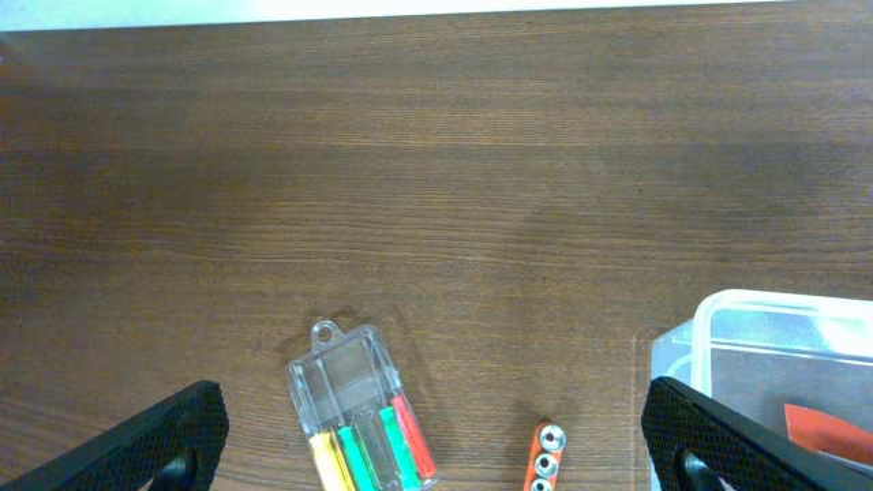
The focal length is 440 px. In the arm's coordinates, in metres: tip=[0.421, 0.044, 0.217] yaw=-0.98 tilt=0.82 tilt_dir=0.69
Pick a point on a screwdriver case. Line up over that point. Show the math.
Screwdriver case: pixel (368, 445)
Where the gripper would land: (470, 411)
Offset right in the image ≈ -0.069 m
Offset up in the image ≈ -0.022 m
Image right, in the arm's axes = (cos(yaw), sin(yaw)) = (cos(-0.98), sin(-0.98)) = (0.557, -0.830)
Image up, in the arm's axes = (-sin(yaw), cos(yaw)) = (0.830, 0.557)
Move = offset right × image right + offset up × image up = -0.069 × (0.557, -0.830) + (-0.022) × (0.830, 0.557) = (-0.057, 0.045) m
Goal = tip + move = (0.421, 0.044) + (-0.057, 0.045) = (0.364, 0.089) m
Length of the move = √((-0.057)² + 0.045²) = 0.073 m
Lined up already (within 0.02 m)? 0.073 ≥ 0.02, so no
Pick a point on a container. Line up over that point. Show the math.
Container: pixel (771, 349)
Where the gripper would land: (470, 411)
Offset right in the image ≈ 0.204 m
Offset up in the image ≈ 0.040 m
Image right, in the arm's axes = (cos(yaw), sin(yaw)) = (cos(-0.98), sin(-0.98)) = (0.557, -0.830)
Image up, in the arm's axes = (-sin(yaw), cos(yaw)) = (0.830, 0.557)
Move = offset right × image right + offset up × image up = 0.204 × (0.557, -0.830) + 0.040 × (0.830, 0.557) = (0.147, -0.147) m
Goal = tip + move = (0.421, 0.044) + (0.147, -0.147) = (0.568, -0.103) m
Length of the move = √(0.147² + (-0.147)²) = 0.208 m
Lined up already (within 0.02 m)? 0.208 ≥ 0.02, so no
